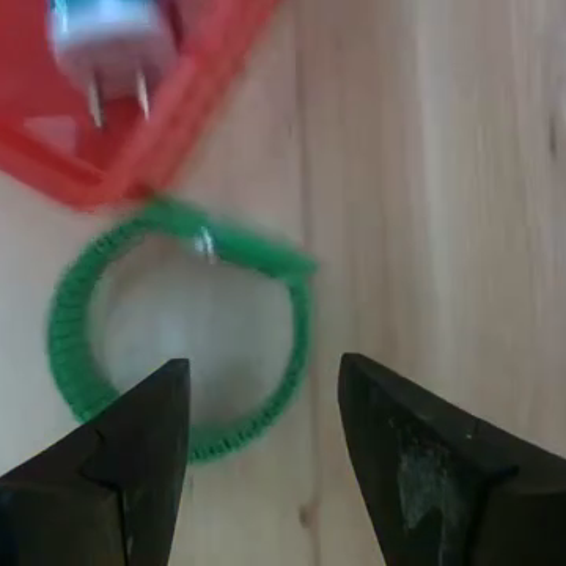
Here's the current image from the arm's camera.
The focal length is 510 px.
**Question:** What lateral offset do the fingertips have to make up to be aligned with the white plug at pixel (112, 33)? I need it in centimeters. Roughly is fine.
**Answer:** left by 4 cm

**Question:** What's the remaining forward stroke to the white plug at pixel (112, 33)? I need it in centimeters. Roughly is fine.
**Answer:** 4 cm

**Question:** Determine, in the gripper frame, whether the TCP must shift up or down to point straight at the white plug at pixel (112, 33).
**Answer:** up

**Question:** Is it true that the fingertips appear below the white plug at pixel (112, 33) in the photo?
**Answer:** yes

